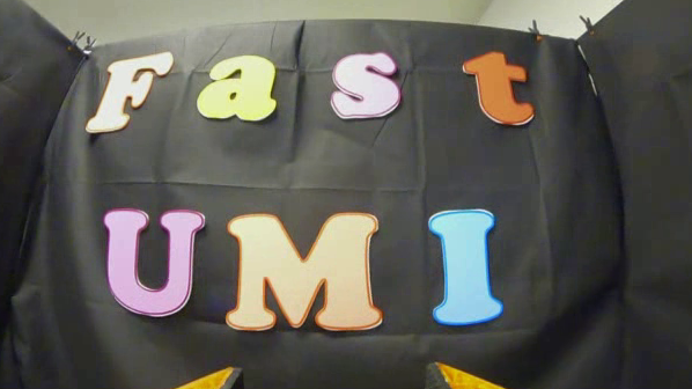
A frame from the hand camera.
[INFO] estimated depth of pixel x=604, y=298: 822 millimeters
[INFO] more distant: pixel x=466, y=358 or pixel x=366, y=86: pixel x=366, y=86
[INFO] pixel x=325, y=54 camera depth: 1114 millimeters
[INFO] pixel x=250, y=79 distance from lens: 1063 millimeters
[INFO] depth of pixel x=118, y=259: 843 millimeters
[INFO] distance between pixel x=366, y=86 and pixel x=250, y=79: 339 millimeters
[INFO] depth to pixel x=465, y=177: 928 millimeters
